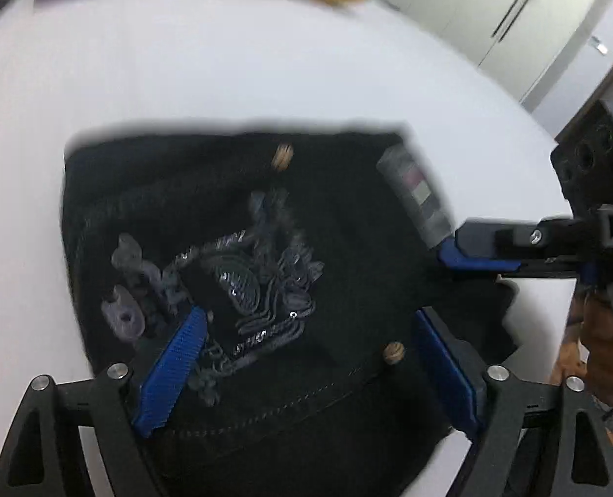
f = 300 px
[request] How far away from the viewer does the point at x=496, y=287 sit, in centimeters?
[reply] I'd estimate 16cm.
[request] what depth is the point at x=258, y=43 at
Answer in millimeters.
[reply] Its depth is about 386mm.
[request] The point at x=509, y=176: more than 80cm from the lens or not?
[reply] No
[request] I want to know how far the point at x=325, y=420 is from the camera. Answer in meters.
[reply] Roughly 0.13m from the viewpoint.
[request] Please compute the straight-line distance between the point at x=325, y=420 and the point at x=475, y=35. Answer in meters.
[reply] Estimated: 3.17m.
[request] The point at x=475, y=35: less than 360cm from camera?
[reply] Yes
